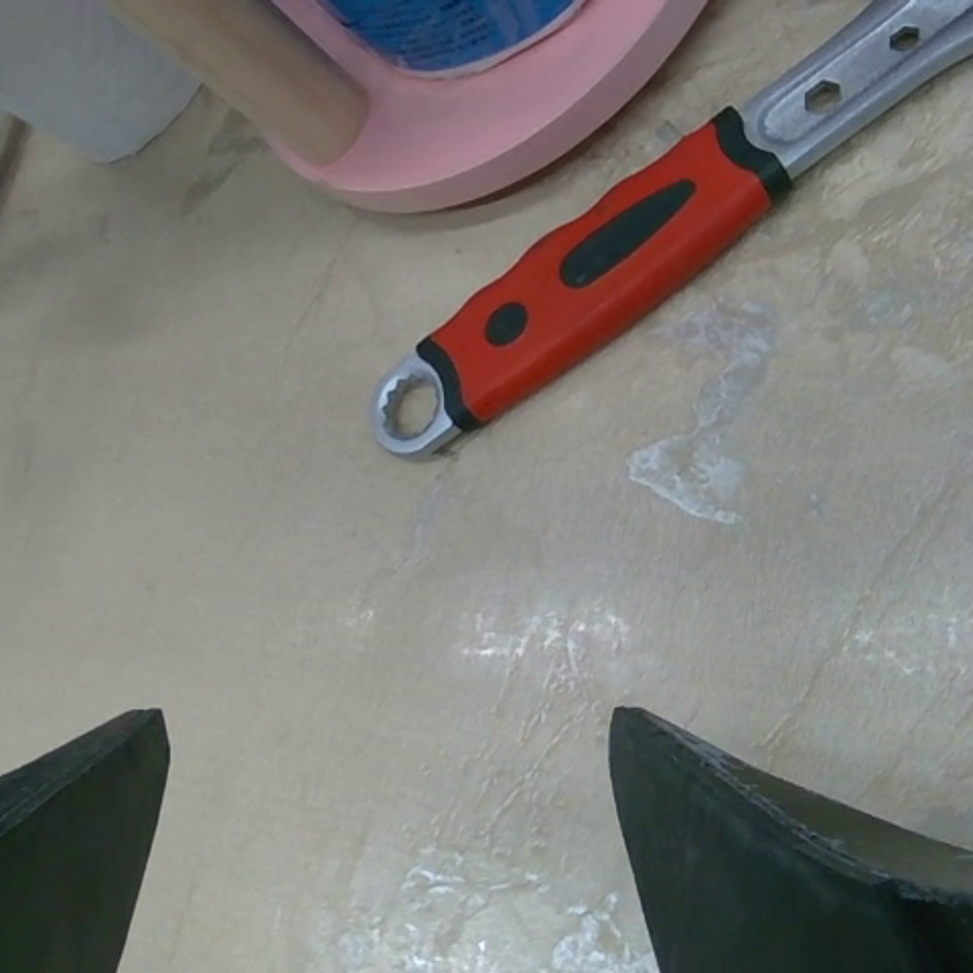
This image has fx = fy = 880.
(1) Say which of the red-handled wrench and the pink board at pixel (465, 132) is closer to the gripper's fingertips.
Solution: The red-handled wrench.
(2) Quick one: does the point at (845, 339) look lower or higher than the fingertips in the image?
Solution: Higher.
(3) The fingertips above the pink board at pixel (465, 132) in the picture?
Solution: No.
